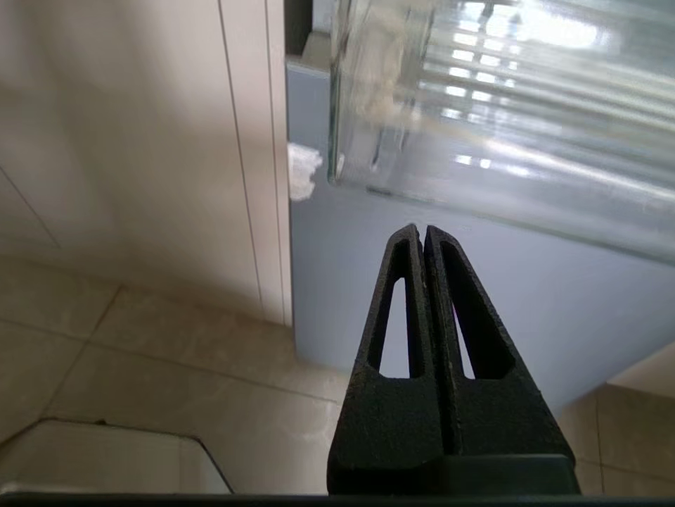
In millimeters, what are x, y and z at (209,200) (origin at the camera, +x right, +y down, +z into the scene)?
(-207, -88, 776)

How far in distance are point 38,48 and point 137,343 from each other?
0.670m

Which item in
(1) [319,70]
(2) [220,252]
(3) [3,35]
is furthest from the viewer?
(2) [220,252]

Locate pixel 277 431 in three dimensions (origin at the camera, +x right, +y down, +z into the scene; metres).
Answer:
(-0.125, 0.374, 0.987)

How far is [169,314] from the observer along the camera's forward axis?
1123 mm

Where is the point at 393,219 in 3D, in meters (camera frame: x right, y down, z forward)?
(0.070, -0.044, 0.570)

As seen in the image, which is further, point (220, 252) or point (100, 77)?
point (220, 252)

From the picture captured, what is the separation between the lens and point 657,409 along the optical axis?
98.9cm

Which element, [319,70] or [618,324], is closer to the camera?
[319,70]

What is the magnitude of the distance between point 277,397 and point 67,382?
17.44 inches

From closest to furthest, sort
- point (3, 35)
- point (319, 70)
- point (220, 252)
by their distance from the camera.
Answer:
point (319, 70) < point (3, 35) < point (220, 252)

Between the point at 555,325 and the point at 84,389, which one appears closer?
the point at 555,325

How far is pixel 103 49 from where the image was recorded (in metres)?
0.575

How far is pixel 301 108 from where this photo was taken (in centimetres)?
46.8

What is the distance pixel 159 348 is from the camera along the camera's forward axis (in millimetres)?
1082

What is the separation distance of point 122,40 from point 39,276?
0.804 m

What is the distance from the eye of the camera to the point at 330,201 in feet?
1.880

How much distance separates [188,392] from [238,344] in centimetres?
14.4

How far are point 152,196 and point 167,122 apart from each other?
0.194 meters

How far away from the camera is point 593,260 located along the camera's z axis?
54.9 cm

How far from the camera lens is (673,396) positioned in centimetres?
99.4

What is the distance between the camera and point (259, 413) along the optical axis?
1005mm
